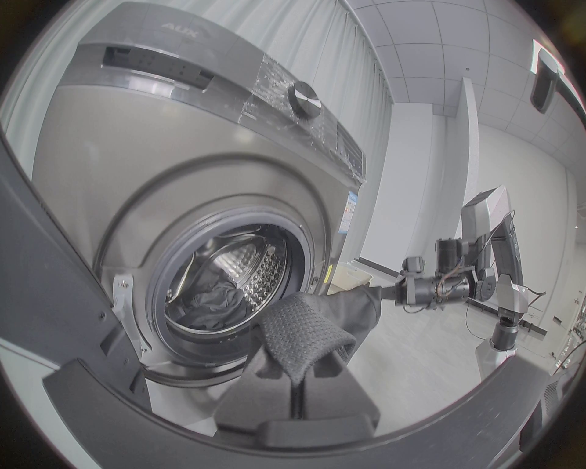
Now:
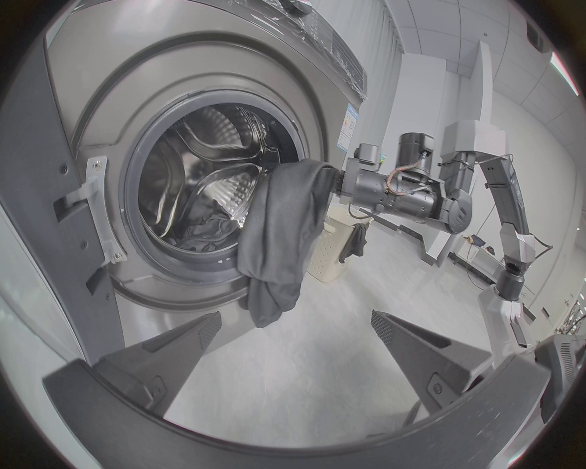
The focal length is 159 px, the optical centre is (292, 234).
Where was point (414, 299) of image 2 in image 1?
[419, 350]
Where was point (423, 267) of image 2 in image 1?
[426, 313]
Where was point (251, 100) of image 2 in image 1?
[264, 218]
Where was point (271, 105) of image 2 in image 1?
[282, 218]
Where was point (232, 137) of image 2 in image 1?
hidden
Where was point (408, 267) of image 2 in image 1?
[411, 317]
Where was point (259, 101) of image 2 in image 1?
[271, 217]
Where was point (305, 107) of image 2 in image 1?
[311, 208]
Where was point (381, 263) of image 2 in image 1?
[383, 315]
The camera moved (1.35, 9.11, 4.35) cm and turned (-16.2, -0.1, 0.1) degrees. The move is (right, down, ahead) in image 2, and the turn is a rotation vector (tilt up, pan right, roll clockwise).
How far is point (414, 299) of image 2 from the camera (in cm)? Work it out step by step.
Match in image 1: (419, 350)
Lens distortion: too large to triangulate
Depth: about 84.0 cm
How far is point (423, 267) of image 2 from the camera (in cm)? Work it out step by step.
Match in image 1: (426, 313)
Lens distortion: too large to triangulate
Depth: about 131.2 cm
